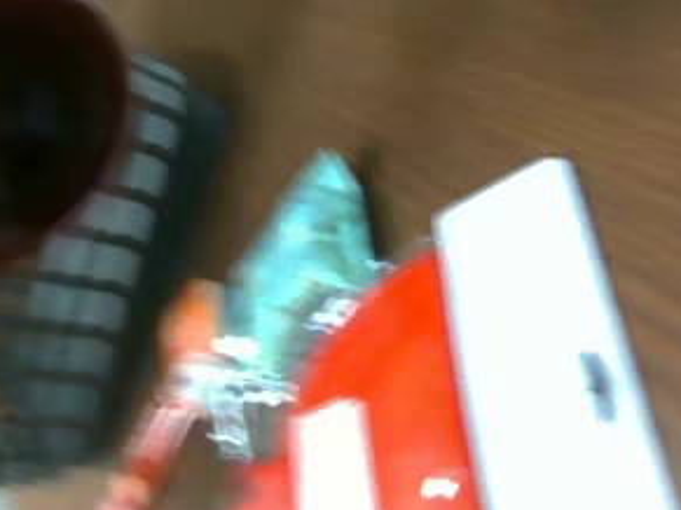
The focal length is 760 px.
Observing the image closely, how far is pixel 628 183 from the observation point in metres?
0.29

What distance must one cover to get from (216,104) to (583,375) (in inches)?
15.83

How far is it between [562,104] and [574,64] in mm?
18

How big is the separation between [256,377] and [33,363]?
204mm

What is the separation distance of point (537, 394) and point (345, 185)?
16.4 centimetres

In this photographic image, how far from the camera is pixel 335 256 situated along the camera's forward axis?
39.4 centimetres

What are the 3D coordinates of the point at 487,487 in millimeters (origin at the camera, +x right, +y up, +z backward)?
(56, -89, -302)

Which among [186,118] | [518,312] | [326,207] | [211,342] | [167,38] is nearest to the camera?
[518,312]

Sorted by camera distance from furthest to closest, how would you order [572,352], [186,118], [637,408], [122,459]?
[122,459] > [186,118] > [572,352] > [637,408]

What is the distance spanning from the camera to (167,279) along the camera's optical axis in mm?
601

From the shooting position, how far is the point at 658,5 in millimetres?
292

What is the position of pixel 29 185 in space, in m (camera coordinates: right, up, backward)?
(-0.059, 0.013, -0.141)

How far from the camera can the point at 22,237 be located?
146mm

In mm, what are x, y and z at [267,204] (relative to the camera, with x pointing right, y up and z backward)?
(-49, 34, -509)

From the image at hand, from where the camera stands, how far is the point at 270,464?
0.43 m

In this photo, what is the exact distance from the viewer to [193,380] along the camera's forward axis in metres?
0.49

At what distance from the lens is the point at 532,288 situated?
309mm

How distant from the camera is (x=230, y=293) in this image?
19.58 inches

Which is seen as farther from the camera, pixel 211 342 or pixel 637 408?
pixel 211 342

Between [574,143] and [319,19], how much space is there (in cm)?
24.9

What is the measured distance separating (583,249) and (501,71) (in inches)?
4.06

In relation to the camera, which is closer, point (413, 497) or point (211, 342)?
point (413, 497)
